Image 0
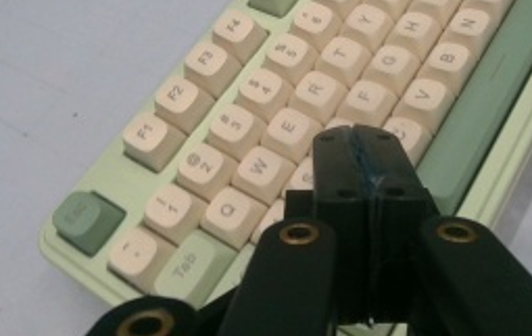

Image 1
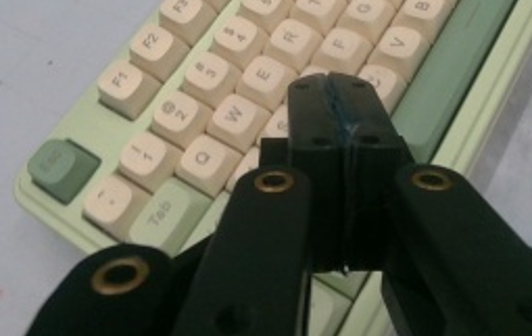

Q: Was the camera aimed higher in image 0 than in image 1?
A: yes
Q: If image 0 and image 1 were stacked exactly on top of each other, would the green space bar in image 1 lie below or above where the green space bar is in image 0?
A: above
